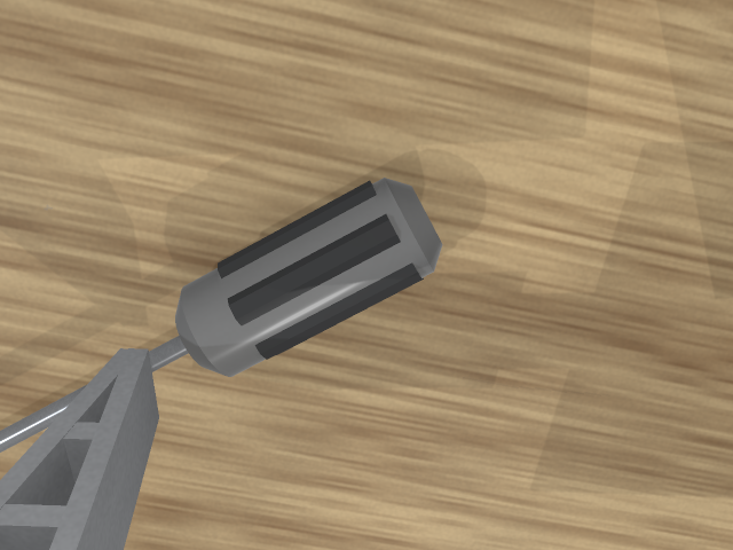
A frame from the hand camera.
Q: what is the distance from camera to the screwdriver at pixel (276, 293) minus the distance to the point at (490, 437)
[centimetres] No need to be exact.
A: -3 cm
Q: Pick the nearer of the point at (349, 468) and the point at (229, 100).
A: The point at (229, 100)
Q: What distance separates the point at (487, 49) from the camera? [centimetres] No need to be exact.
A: 12 cm
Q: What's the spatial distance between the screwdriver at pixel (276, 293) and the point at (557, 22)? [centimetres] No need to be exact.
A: 6 cm
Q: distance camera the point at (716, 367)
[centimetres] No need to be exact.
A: 14 cm
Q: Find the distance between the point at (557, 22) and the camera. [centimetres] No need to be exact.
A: 12 cm
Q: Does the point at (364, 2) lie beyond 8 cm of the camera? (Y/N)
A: Y
